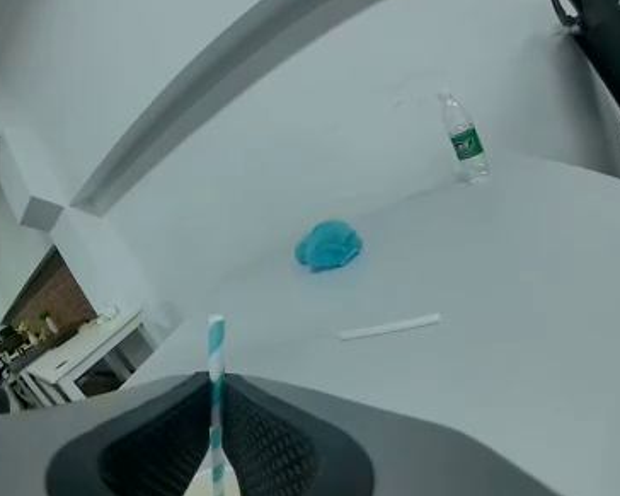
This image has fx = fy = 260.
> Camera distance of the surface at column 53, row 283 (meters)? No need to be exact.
about 1.60 m
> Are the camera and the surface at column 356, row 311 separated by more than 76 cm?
no
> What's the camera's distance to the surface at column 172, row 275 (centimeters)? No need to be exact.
about 123 cm
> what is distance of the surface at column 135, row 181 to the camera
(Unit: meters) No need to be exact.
about 1.05 m
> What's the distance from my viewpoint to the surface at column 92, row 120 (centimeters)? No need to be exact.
about 81 cm
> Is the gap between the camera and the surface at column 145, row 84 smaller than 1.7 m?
yes
